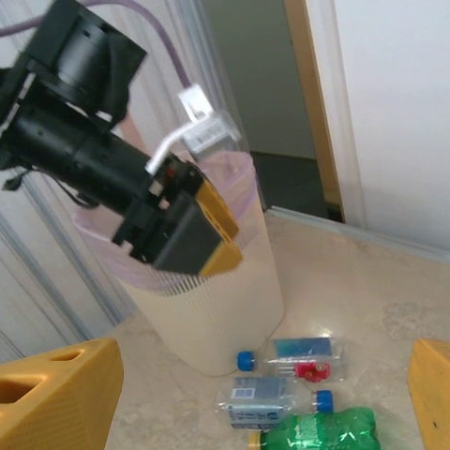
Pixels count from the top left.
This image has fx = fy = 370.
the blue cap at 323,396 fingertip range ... 0.449 metres.
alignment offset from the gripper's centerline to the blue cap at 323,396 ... Right by 0.078 metres and down by 0.353 metres.
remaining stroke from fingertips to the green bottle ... 0.208 metres.
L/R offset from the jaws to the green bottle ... Right by 0.096 metres.
